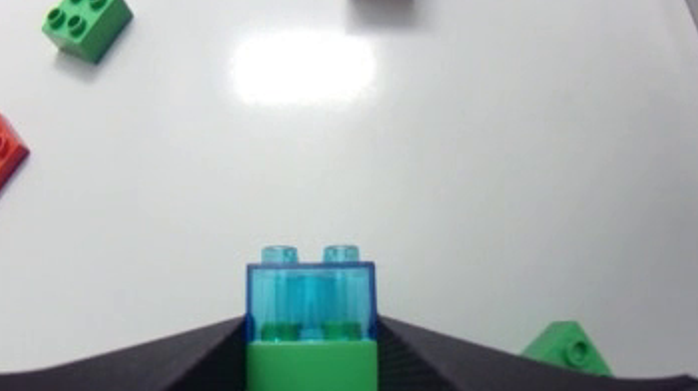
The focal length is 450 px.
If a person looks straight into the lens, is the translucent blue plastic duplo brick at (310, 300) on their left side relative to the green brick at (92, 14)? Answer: yes
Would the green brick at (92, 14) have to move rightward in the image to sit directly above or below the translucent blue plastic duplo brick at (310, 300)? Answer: yes
